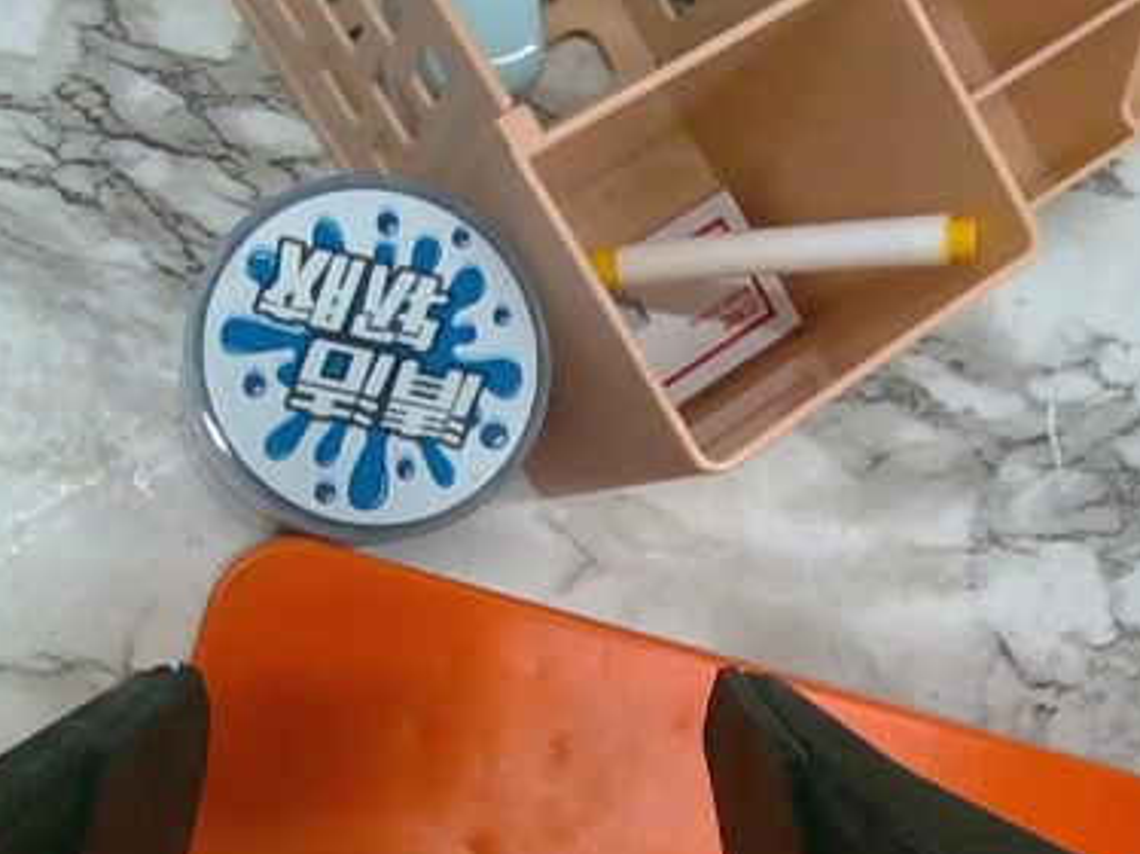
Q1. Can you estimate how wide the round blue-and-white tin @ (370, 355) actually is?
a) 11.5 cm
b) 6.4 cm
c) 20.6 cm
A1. b)

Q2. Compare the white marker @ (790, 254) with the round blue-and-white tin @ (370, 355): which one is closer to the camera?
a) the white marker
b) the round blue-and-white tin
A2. b)

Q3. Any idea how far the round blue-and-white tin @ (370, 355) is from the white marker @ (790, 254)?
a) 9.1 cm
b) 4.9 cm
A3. a)

